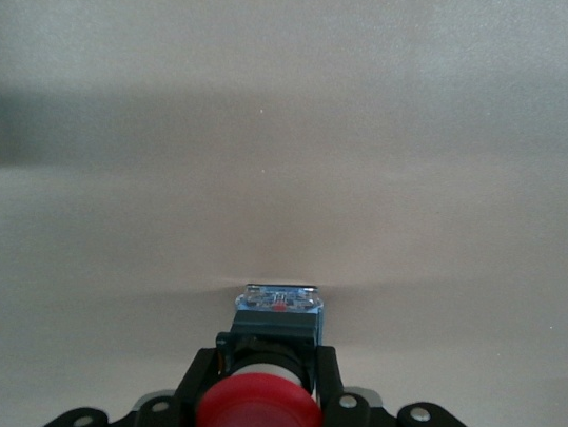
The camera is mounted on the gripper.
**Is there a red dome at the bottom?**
Yes, there is a red dome at the bottom.

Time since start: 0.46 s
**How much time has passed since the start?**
0.46 s

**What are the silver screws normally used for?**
They are normally used to fasten parts together.

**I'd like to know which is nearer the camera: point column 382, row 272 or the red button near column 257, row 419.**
the red button near column 257, row 419

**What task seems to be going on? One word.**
Unclear

